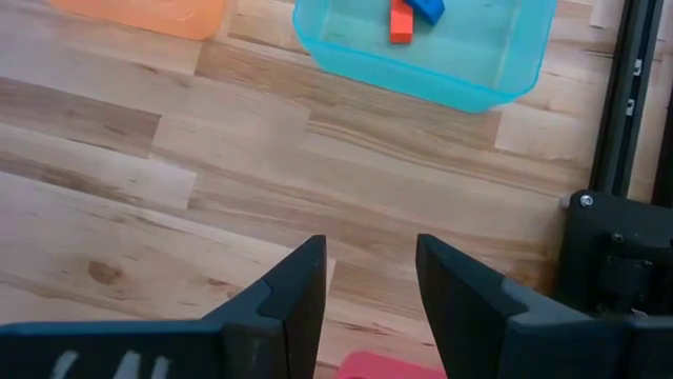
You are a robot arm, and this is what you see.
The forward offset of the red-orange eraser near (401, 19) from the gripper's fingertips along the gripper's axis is 0.252 meters.
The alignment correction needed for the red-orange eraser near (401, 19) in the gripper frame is 0.041 meters right and 0.093 meters up.
